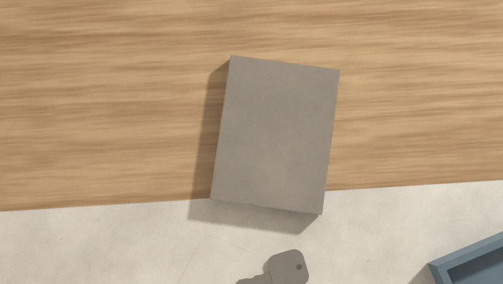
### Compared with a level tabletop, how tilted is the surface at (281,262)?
0°

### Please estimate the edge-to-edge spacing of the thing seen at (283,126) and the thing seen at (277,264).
2.7 centimetres

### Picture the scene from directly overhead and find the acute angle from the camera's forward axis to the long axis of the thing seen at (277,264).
73°

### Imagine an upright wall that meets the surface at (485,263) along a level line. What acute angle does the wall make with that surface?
90°

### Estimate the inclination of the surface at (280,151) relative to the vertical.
90°

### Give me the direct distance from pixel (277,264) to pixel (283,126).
10.0 centimetres

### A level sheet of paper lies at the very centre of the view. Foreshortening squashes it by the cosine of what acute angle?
5°

